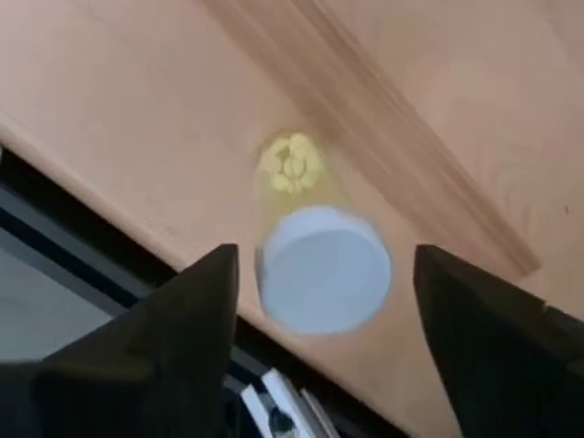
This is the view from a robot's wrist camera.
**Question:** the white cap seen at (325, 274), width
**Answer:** about 1.0 inches

